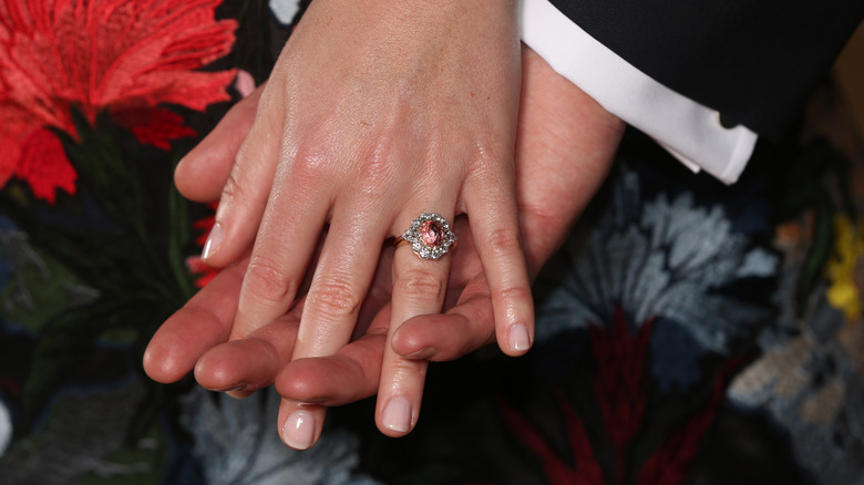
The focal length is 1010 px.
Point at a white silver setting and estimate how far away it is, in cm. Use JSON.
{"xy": [423, 239], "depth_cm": 30.0}
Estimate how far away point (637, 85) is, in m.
0.328
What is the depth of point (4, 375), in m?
0.329
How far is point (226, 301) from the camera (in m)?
0.311
